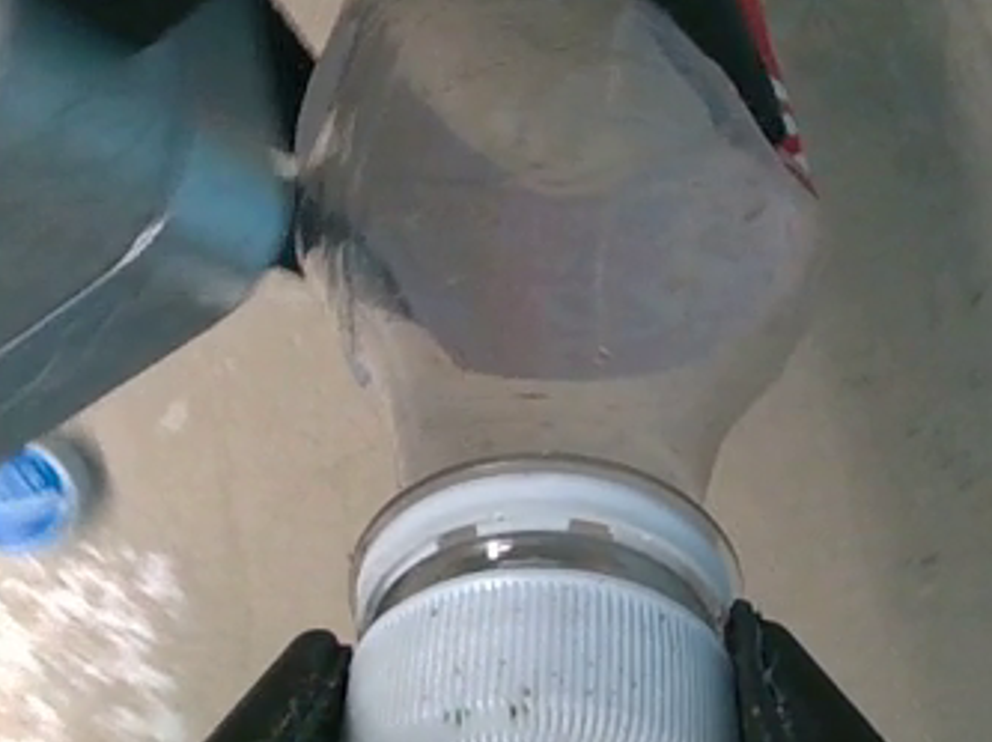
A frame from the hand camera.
An instruction says 'move ___ from the white cap at (x=537, y=725) to reach the blue cap at (x=19, y=496)' in the camera's view. Which word would make it wrong, right or left?
Answer: Right
If this photo were printed on thin paper and viewed through the back against a light, would the white cap at (x=537, y=725) appear to the left or right of the blue cap at (x=19, y=496)?
Answer: Left
If a depth cutoff kept only the closer of the blue cap at (x=19, y=496) and the white cap at (x=537, y=725), would the blue cap at (x=19, y=496) be cut out?
Answer: Yes
